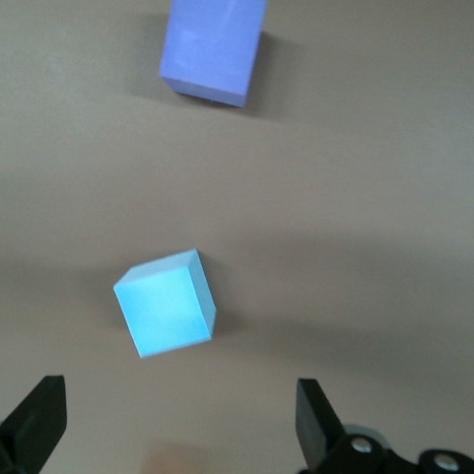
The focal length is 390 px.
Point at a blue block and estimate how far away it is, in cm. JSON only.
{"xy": [213, 34], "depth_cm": 25.5}
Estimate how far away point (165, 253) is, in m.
0.347
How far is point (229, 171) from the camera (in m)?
0.330
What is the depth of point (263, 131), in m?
0.322
